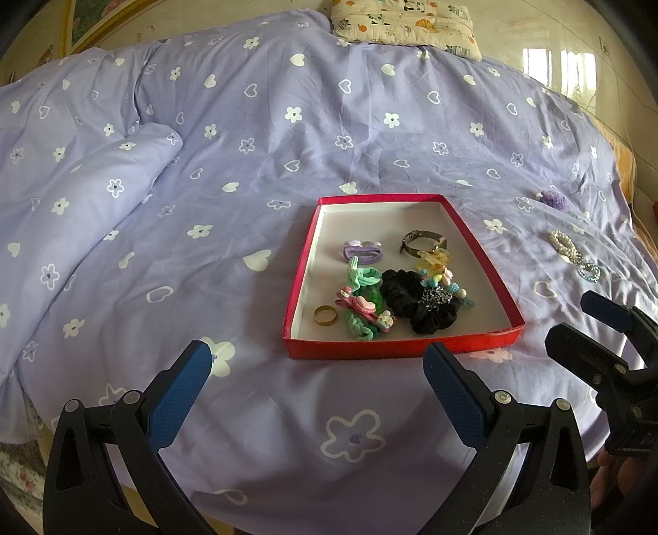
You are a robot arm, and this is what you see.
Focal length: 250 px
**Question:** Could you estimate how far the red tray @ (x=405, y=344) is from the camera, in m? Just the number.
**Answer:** 0.176

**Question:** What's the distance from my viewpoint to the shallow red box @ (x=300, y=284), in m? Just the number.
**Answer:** 0.258

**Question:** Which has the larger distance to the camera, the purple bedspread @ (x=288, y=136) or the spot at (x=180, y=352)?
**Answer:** purple bedspread @ (x=288, y=136)

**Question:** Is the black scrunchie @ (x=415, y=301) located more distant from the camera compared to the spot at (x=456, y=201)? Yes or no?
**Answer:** no

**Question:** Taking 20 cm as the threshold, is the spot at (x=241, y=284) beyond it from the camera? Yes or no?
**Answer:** yes

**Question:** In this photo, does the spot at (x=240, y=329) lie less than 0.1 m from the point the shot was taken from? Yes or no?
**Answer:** no

